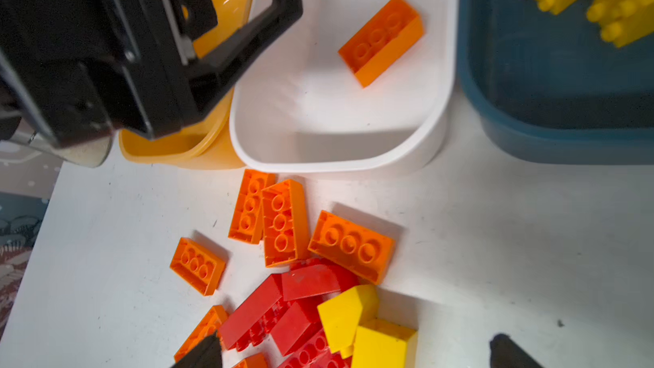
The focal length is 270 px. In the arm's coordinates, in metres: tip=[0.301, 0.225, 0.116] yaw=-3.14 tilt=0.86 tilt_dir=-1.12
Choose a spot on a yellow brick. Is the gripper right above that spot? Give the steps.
Yellow brick: pixel (383, 365)
Where the gripper would land: (422, 314)
Offset right in the image ≈ -0.017 m
Offset up in the image ≈ -0.024 m
Image right, in the arm's axes = (cos(yaw), sin(yaw)) = (cos(-3.14), sin(-3.14)) = (-1.000, -0.002)
Image up, in the arm's axes = (-sin(yaw), cos(yaw)) = (0.002, -1.000)
Move = offset right * image right + offset up * image up = -0.017 * (-1.000, -0.002) + (-0.024) * (0.002, -1.000) = (0.017, 0.024) m
Goal = tip + move = (0.301, 0.225) + (0.017, 0.024) = (0.318, 0.249) m
Distance to move = sqrt(0.017^2 + 0.024^2) = 0.029 m
Lined up (within 0.02 m)? 0.029 >= 0.02, so no
